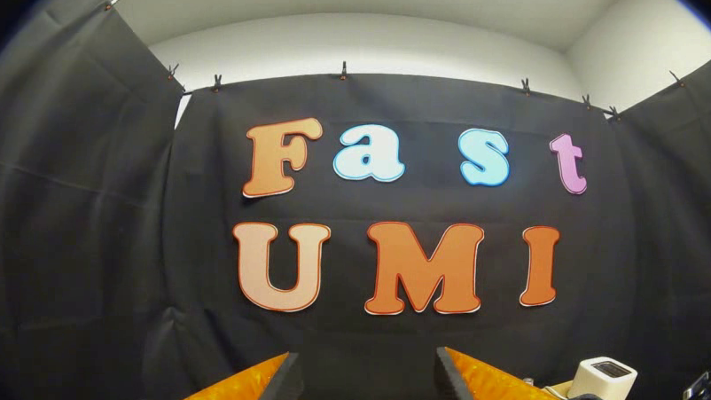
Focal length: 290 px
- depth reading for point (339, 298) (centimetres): 74.1
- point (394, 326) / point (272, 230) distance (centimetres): 47.7
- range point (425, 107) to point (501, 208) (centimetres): 46.7
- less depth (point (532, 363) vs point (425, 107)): point (532, 363)
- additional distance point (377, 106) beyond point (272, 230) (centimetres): 13.0
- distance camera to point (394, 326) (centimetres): 71.0
